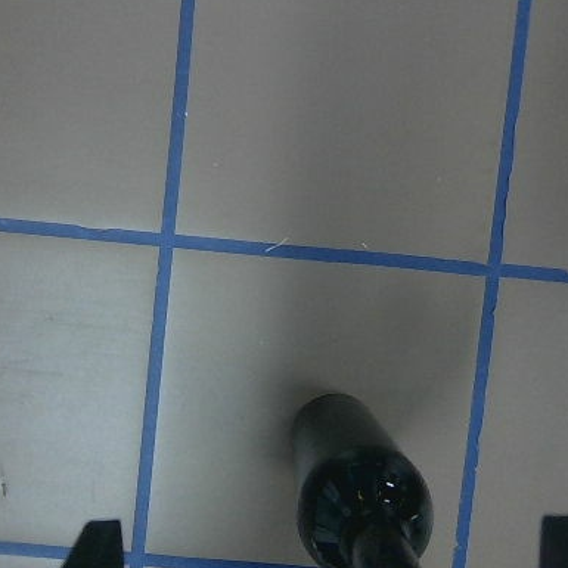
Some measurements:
**State the lateral offset of the wine with respect to the gripper tips. [m] No need to be exact.**
Right by 0.03 metres.

**Moving forward 0.1 metres along where it's aimed, does the hand stay short of the wine?**
Yes.

